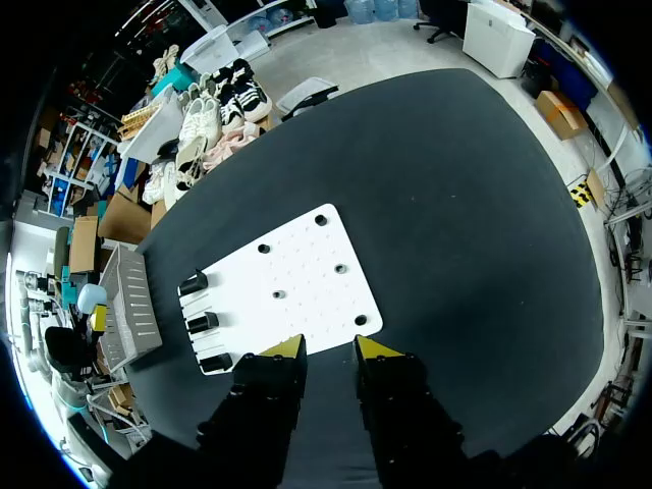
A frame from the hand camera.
The z-distance from the camera to the board at [295, 285] is 24.8 centimeters.
Comparing the spot at [192, 398] and the spot at [345, 432], the smaller distance from the camera belongs to the spot at [345, 432].
Depth-wise, the spot at [194, 108] exceeds the spot at [506, 255] by 41.9 centimeters.
Measured from the camera, the spot at [178, 232] is 33.3 centimeters away.
In this image, the depth of the spot at [376, 140] is roughly 25.6 centimeters.
